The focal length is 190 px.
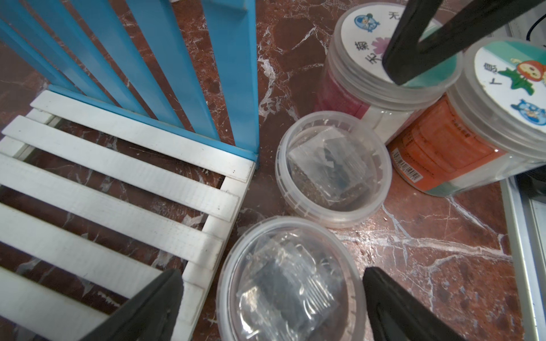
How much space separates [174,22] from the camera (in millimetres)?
86

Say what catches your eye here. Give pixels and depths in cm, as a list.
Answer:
- seed container [291, 283]: 9.3 cm

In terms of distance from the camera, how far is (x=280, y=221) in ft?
0.32

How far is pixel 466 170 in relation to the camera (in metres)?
0.14

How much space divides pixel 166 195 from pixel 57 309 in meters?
0.09

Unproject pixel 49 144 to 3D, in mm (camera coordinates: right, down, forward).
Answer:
(-187, -20, 160)

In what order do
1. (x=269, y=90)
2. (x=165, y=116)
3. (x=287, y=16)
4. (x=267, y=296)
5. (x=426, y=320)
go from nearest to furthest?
(x=426, y=320), (x=267, y=296), (x=165, y=116), (x=269, y=90), (x=287, y=16)

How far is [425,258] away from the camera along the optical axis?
15.6 centimetres

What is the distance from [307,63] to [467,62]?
0.15 meters

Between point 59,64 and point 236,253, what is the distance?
0.20 meters

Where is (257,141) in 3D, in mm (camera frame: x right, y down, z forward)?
(-11, -20, 148)

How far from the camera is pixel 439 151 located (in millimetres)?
146

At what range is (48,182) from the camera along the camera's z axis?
0.15 meters

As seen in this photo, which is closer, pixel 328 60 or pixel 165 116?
pixel 328 60

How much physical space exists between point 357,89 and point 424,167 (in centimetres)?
9.7

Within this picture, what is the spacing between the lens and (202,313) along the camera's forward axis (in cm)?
13.5

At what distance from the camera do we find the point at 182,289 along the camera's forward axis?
9.8 cm

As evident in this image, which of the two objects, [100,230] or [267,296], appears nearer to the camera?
[267,296]
